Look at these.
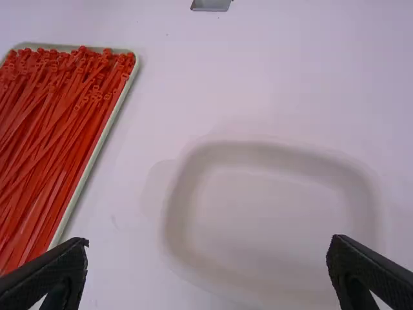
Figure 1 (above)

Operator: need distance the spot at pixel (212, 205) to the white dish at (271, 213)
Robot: 6.2 cm.
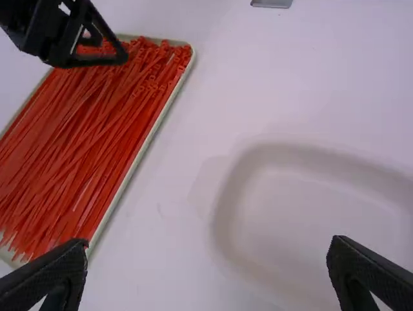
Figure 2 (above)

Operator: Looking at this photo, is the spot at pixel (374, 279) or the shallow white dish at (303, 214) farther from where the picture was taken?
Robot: The shallow white dish at (303, 214).
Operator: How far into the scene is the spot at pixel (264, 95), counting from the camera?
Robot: 32.6 cm.
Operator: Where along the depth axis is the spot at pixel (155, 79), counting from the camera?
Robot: 36.6 cm.
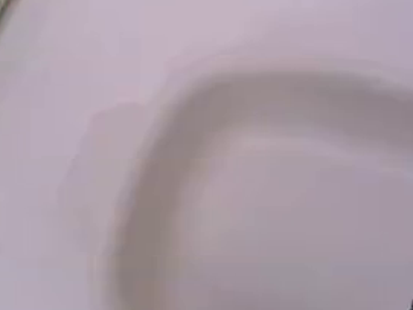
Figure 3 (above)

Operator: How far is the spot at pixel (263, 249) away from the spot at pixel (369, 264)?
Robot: 4.3 cm.
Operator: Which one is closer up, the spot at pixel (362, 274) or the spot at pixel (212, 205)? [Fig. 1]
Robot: The spot at pixel (362, 274).
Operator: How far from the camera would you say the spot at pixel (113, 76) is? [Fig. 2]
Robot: 38.2 cm.
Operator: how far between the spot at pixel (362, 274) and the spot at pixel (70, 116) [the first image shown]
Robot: 36.2 cm.
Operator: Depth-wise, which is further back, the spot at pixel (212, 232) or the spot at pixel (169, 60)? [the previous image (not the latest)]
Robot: The spot at pixel (169, 60).
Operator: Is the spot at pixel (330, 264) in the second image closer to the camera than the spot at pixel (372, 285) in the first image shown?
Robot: No.
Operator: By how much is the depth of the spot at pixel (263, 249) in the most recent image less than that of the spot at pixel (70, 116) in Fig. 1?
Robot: 7.1 cm.
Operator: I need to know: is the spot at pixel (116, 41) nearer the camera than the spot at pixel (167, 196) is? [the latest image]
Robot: No.
